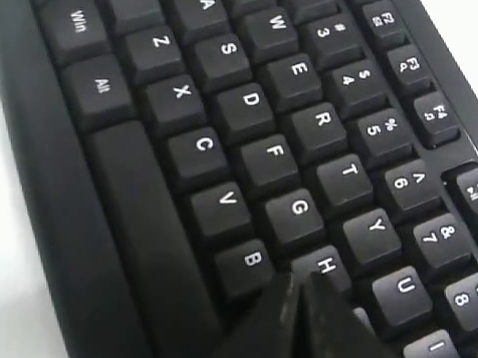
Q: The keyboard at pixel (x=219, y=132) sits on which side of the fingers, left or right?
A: left
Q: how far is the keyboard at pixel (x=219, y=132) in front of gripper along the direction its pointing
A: 4.7 centimeters
